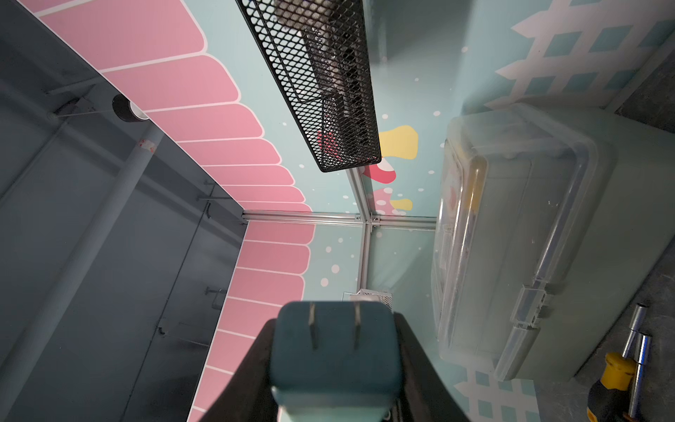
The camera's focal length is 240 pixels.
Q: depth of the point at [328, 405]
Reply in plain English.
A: Around 74 mm.
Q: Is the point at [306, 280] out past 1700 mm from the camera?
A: no
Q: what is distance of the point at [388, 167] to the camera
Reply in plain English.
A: It's about 620 mm away.
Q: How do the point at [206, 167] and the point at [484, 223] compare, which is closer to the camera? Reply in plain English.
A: The point at [484, 223] sits closer.
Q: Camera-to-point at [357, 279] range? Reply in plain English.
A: Roughly 784 mm.
